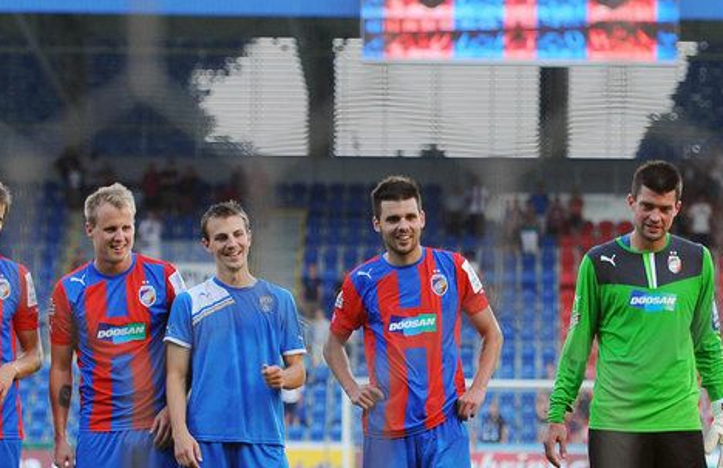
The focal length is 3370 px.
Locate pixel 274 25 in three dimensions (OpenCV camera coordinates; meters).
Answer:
(-0.30, -0.72, 11.72)

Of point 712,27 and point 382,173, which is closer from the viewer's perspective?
point 382,173

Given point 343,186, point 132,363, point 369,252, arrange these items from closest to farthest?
1. point 132,363
2. point 343,186
3. point 369,252

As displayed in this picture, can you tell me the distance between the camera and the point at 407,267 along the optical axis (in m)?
11.7

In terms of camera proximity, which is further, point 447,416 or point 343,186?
point 343,186

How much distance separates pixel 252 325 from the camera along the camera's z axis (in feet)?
37.2

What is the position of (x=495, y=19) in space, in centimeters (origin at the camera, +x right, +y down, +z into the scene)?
(140, -226, 3542)

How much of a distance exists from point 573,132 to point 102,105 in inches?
84.1

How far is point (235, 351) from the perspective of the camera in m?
11.2

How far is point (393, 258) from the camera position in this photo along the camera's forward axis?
11646mm

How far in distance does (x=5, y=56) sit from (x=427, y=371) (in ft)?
7.63

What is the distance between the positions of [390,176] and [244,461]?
1.12 metres

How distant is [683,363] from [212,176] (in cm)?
197

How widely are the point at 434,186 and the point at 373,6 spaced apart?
56.3ft

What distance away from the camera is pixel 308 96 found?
27.3 ft

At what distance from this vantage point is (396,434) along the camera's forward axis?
1150 centimetres

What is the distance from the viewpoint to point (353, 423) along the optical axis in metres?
34.0

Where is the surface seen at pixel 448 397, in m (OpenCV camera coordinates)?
(0.30, 0.56, 11.48)

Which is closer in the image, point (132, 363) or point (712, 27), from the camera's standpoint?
point (132, 363)

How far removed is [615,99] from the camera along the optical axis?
13.5m

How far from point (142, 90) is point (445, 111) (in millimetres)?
992

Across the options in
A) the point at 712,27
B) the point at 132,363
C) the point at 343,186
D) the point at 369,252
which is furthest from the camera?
the point at 712,27

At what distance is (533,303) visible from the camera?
105 ft
